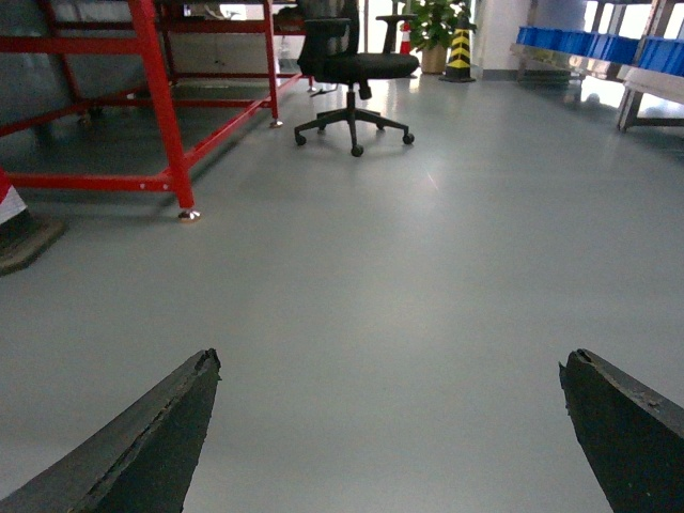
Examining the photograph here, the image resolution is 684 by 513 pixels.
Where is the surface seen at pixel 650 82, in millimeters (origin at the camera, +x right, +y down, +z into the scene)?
(1526, -928, 2157)

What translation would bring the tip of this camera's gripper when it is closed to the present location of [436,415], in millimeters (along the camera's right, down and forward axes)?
(153, 256, 693)

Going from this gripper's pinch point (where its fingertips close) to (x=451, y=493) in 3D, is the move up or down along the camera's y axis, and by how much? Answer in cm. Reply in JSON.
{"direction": "down", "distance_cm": 33.5}

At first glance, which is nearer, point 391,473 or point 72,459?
point 72,459

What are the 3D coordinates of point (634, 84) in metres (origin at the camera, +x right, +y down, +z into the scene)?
(1.526, -0.969, 2.277)

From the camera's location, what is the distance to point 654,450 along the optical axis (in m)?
0.074

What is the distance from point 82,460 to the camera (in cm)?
6.6

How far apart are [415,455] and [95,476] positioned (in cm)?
73.7

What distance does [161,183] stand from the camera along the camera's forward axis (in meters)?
1.441

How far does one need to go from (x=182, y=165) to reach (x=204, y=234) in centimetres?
24.4

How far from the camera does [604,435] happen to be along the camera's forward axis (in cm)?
8.6

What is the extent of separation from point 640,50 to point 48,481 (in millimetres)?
2999

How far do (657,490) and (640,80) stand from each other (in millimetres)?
2801

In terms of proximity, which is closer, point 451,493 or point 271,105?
point 451,493

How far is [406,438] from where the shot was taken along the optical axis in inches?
29.59

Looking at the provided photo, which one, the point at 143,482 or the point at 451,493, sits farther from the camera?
the point at 451,493

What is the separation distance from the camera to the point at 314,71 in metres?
2.075

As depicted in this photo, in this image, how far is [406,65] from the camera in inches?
83.00

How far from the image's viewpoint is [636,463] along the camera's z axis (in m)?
0.078

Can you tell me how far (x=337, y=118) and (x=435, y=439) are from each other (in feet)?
6.305

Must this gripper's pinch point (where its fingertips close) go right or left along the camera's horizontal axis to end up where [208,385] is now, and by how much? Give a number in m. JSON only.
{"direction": "left", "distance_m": 0.040}

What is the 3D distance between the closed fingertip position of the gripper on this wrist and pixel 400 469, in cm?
68.2

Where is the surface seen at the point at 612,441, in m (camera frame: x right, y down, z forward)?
(0.052, 0.035, 0.083)

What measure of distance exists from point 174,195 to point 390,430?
135.4 centimetres

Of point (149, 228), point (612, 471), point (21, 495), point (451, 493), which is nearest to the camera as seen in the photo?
point (21, 495)

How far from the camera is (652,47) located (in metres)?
2.181

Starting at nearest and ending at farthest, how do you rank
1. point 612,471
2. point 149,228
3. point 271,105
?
point 612,471 → point 149,228 → point 271,105
